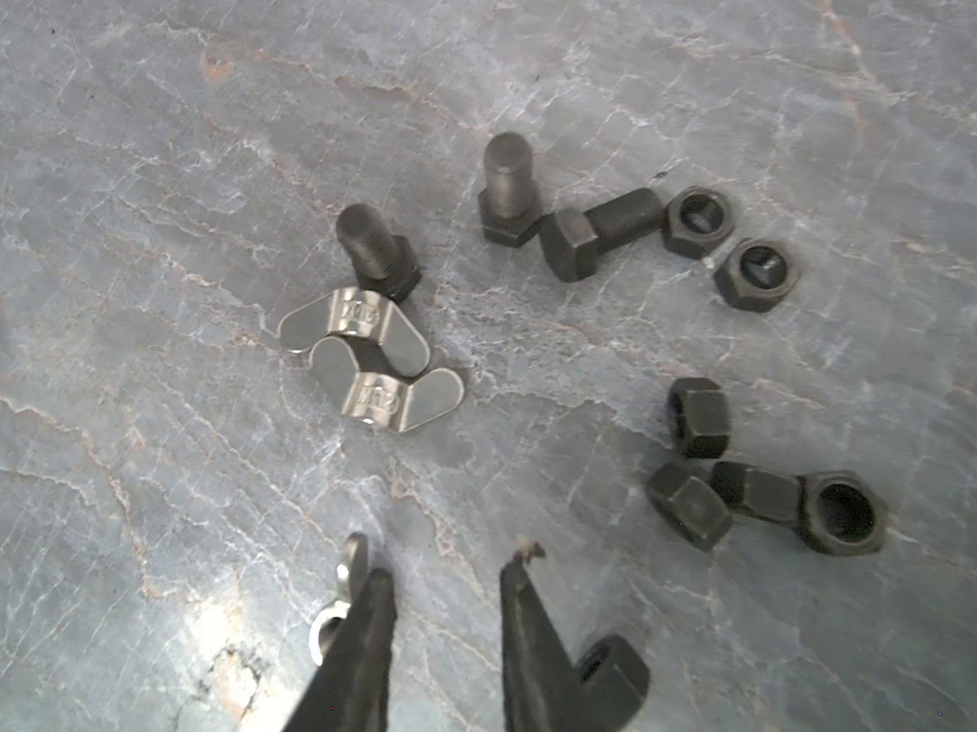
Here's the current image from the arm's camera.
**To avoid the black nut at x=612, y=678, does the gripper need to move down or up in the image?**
Up

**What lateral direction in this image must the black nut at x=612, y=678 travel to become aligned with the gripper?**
Left

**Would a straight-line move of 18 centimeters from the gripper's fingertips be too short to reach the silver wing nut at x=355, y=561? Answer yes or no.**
No

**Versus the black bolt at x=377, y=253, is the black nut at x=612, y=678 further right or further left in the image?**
Right

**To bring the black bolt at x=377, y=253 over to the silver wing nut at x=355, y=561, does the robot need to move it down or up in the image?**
Down

